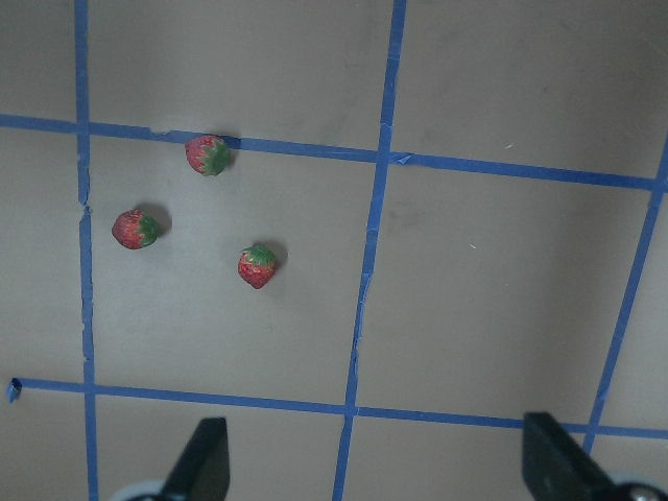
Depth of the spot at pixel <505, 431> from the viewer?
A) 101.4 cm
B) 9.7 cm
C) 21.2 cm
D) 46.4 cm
D
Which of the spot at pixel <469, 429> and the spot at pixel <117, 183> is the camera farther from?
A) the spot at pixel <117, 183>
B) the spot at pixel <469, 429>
B
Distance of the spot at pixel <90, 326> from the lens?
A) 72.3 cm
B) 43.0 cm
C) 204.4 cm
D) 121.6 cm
B
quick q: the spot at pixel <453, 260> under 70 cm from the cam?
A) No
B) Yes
B
